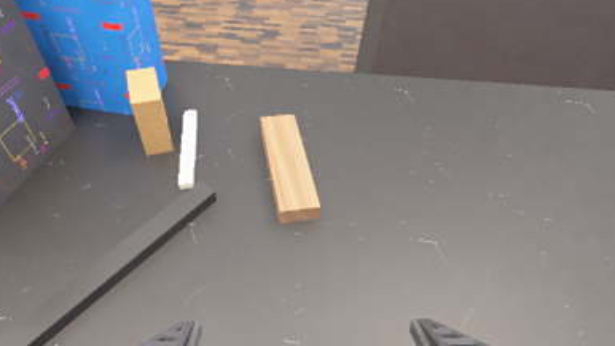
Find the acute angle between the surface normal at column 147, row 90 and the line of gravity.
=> 0°
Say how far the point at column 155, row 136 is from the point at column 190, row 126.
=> 43 millimeters
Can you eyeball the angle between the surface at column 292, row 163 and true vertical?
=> 90°
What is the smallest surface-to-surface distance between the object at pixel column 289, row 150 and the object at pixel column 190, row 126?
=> 65 millimeters
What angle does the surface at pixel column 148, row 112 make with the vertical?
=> 0°
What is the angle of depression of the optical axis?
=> 48°
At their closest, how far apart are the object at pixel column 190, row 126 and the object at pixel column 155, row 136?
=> 9 millimeters
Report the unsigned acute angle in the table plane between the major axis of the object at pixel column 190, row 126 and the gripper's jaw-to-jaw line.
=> 85°
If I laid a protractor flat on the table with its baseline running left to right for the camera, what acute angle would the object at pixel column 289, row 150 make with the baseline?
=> 78°
